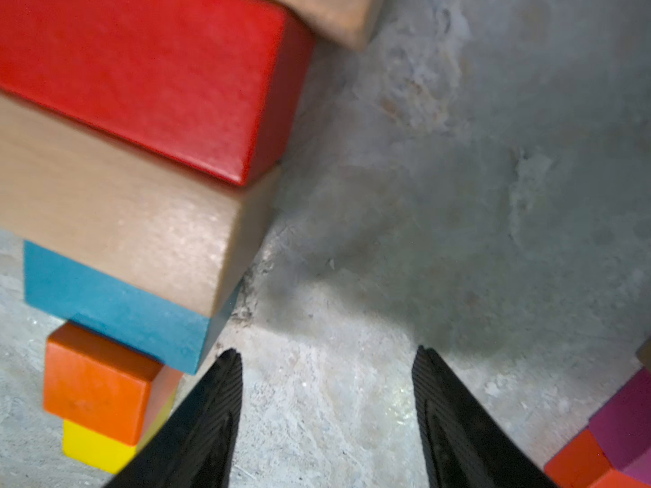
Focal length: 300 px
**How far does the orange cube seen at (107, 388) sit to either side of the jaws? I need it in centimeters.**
5.7 centimeters to the left

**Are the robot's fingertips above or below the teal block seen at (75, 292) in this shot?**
Below

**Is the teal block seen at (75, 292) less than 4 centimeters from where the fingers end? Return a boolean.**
False

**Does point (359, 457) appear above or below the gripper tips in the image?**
Below

